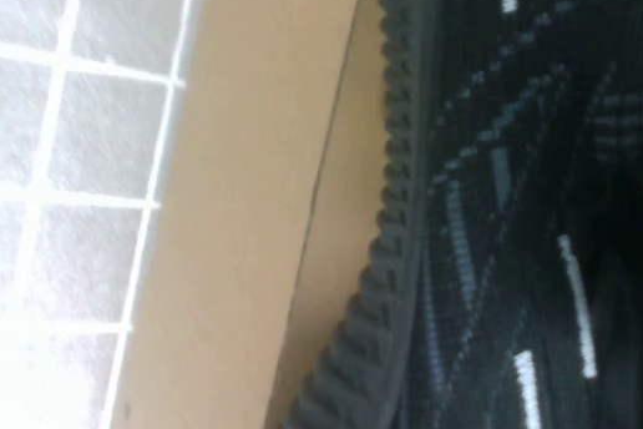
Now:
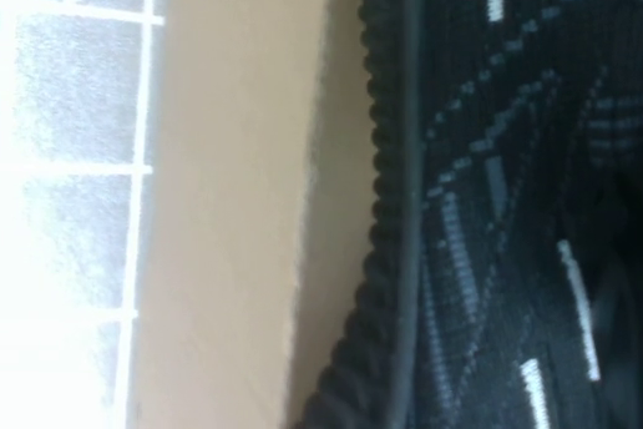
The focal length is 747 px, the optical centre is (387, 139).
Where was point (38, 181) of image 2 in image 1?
[65, 208]
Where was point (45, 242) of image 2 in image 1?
[64, 260]
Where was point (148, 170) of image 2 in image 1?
[157, 205]
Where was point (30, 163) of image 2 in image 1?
[61, 193]
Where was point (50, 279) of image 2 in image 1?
[64, 292]
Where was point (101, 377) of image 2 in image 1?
[95, 381]
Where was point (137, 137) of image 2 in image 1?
[150, 179]
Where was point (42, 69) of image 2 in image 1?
[81, 116]
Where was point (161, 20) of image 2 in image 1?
[183, 83]
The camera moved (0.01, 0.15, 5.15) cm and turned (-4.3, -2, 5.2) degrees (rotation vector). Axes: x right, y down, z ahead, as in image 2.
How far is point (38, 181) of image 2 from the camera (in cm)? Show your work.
In image 1: (65, 208)
Lens distortion: small
Without the rotation = (65, 208) rotated by (4.3, 2, -5.2) degrees = (102, 178)
Parallax in x = 102 - 38 = 64 px
Pixels from centre = 102 - 387 = -285 px
Depth = (focal length × move right - pixels from centre × move ahead) / parallax = (747 × 0.01 - (-285) × 5.15) / 64 = (7.47 - (-1467.75)) / 64 = 1475.22 / 64 = 23.1 cm
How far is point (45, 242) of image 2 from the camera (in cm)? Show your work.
In image 1: (64, 260)
Lens distortion: small
Without the rotation = (64, 260) rotated by (4.3, 2, -5.2) degrees = (107, 229)
Parallax in x = 107 - 45 = 62 px
Pixels from centre = 107 - 387 = -280 px
Depth = (focal length × move right - pixels from centre × move ahead) / parallax = (747 × 0.01 - (-280) × 5.15) / 62 = (7.47 - (-1442)) / 62 = 1449.47 / 62 = 23.4 cm
